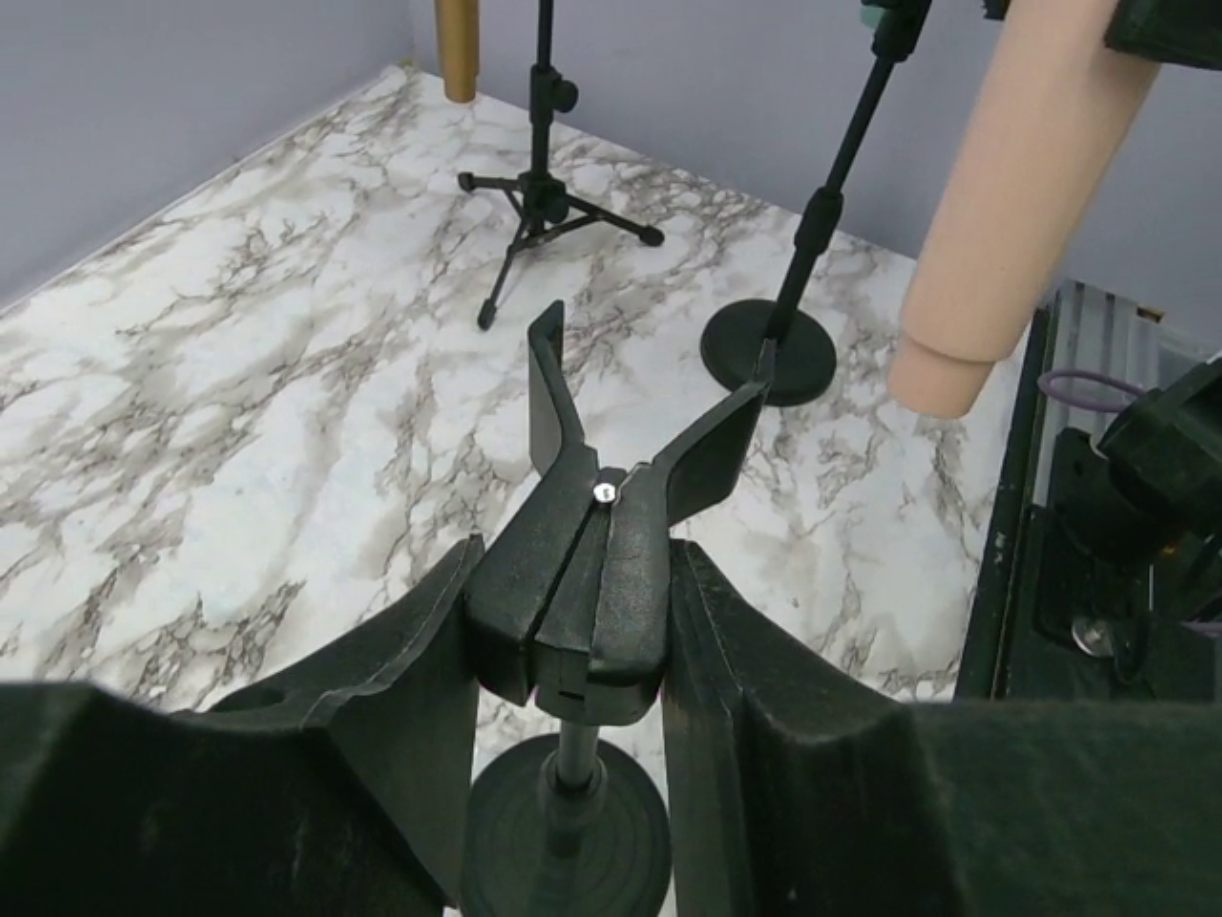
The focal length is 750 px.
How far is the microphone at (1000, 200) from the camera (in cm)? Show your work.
Actual span ≈ 3.0 cm
Edge pixels: (948, 180), (1073, 228)
Apparent span = √((1073 - 948)² + (228 - 180)²) = 134 px
Depth = focal length · actual span / apparent span = 750 · 3.0 / 134 = 16.8 cm
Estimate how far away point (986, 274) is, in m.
0.177
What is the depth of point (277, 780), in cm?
4.9
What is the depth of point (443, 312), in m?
0.595
